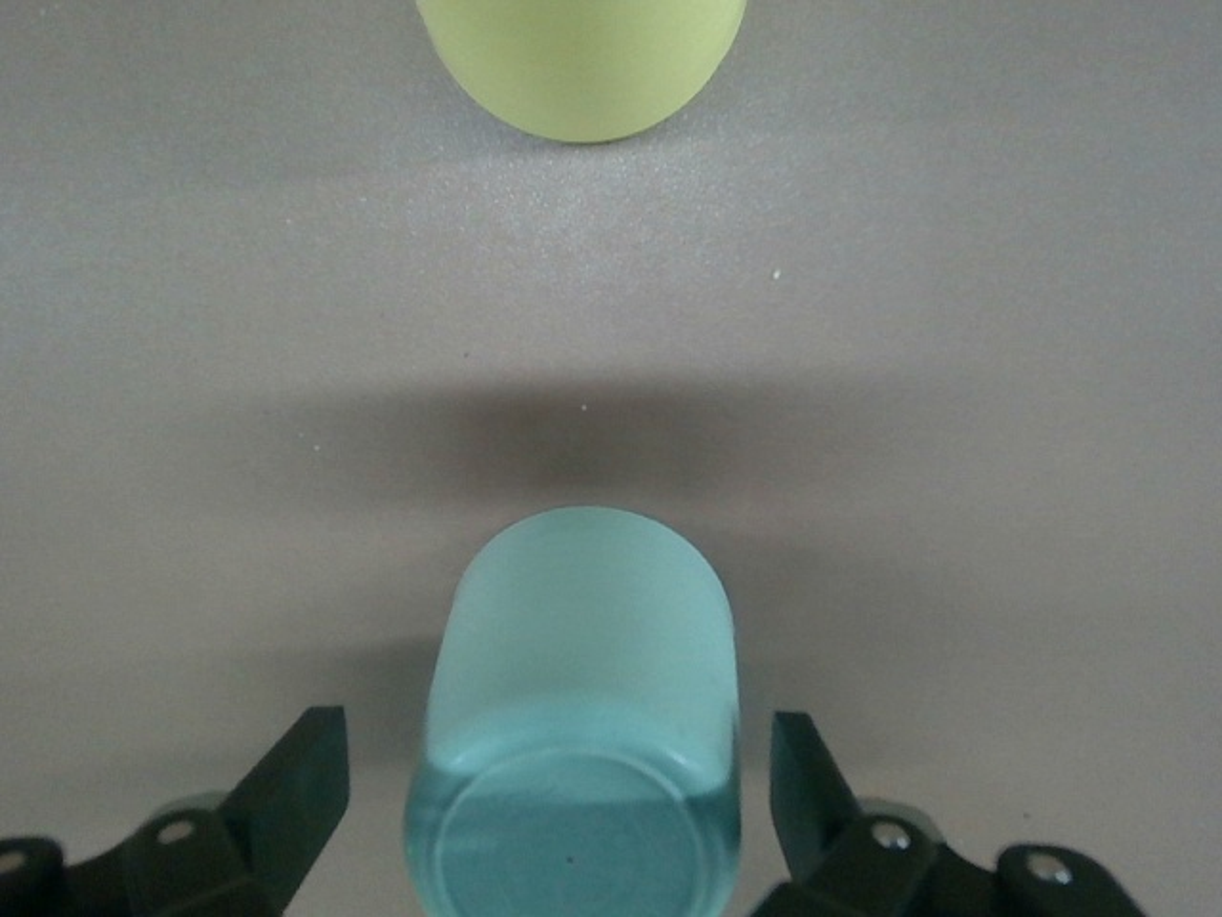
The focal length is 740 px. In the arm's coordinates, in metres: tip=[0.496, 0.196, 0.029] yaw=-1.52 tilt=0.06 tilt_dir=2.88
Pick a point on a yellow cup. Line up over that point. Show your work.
Yellow cup: at (579, 71)
Going straight down, the gripper lands at: (567, 730)
Error right in the picture ≈ 0.006 m
Error up in the picture ≈ 0.135 m
Picture right, in the arm's axes = (cos(yaw), sin(yaw)) = (cos(-1.52), sin(-1.52)) = (0.051, -0.999)
Picture up, in the arm's axes = (-sin(yaw), cos(yaw)) = (0.999, 0.051)
Move = error right × picture right + error up × picture up = 0.006 × (0.051, -0.999) + 0.135 × (0.999, 0.051) = (0.135, 0.001) m
Goal = tip + move = (0.496, 0.196) + (0.135, 0.001) = (0.631, 0.197) m
Distance to move = √(0.135² + 0.001²) = 0.135 m
Lined up already (within 0.02 m)? 0.135 ≥ 0.02, so no
